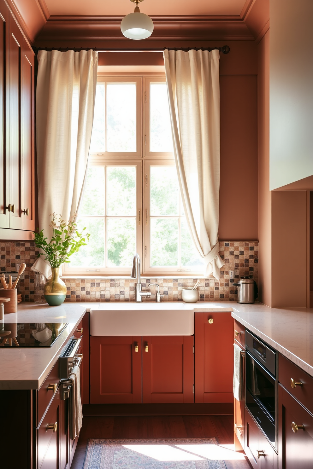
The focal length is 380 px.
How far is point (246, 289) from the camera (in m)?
3.010
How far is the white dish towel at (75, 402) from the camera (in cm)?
192.8
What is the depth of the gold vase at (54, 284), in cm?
284.0
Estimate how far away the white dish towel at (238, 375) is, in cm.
233.6
